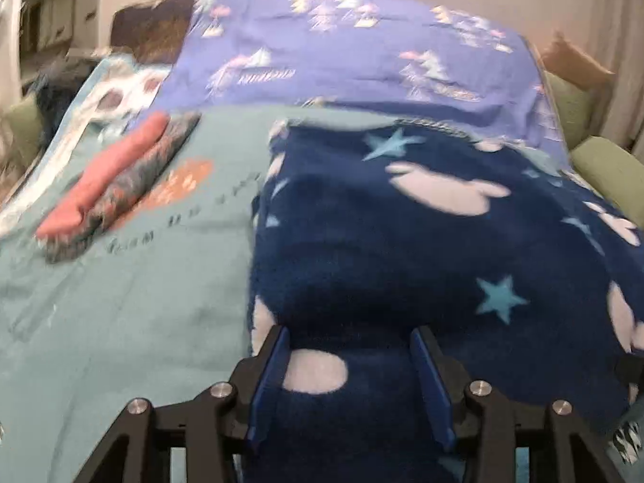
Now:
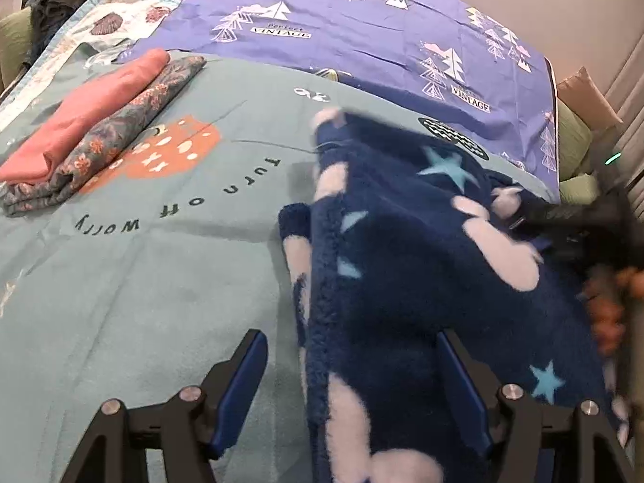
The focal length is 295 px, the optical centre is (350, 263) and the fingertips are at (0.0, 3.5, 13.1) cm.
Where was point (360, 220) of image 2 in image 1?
[284, 186]
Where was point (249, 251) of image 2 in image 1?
[231, 236]
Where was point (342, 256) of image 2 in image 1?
[269, 214]
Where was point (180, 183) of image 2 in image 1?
[184, 204]
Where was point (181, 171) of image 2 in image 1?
[185, 197]
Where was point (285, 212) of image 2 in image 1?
[253, 202]
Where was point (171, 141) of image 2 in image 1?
[178, 179]
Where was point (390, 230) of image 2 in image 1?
[311, 183]
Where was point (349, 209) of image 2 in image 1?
[278, 180]
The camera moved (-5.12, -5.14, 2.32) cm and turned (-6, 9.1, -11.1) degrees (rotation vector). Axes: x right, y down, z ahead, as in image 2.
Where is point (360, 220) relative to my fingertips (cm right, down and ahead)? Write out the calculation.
Same point in image 1: (284, 186)
Lens distortion: small
With the camera's turn undone = (284, 186) rotated by (6, -9.1, 11.1) degrees = (250, 130)
Shift in x = 250 − 360 = -110 px
Pixels from centre = 250 − 350 = -100 px
Depth = (focal length × move right − pixels from centre × move ahead) / shift = (295 × (-5.12) − (-100) × 2.32) / (-110) = (-1510.4 − (-232)) / (-110) = -1278.4 / (-110) = 11.6 cm
Right of the camera = (x − centre x) × depth / focal length = (360 − 350) × 11.6 / 295 = 0.4 cm
Down from the camera = (y − centre y) × depth / focal length = (220 − 263) × 11.6 / 295 = -1.7 cm
Offset = (right, down, depth) − fingertips = (0.4, -1.7, 11.6) − (0.0, 3.5, 13.1) = (0.4, -5.2, -1.5) cm
Would the fingertips close on that exact spot? no
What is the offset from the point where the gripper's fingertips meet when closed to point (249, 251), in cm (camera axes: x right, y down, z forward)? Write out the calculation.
Same point in image 1: (231, 236)
Lens distortion: small
With the camera's turn undone = (231, 236) rotated by (6, -9.1, 11.1) degrees = (181, 171)
Shift in y = 171 − 251 = -80 px
Pixels from centre = 171 − 263 = -92 px
Depth = (focal length × move down − pixels from centre × move ahead) / shift = (295 × (-5.14) − (-92) × 2.32) / (-80) = (-1516.3 − (-213.44)) / (-80) = -1302.86 / (-80) = 16.3 cm
Right of the camera ≈ -5.9 cm
Down from the camera ≈ -0.7 cm
Offset = (right, down, depth) − fingertips = (-5.9, -0.7, 16.3) − (0.0, 3.5, 13.1) = (-5.9, -4.2, 3.2) cm
Would the fingertips close on that exact spot? no
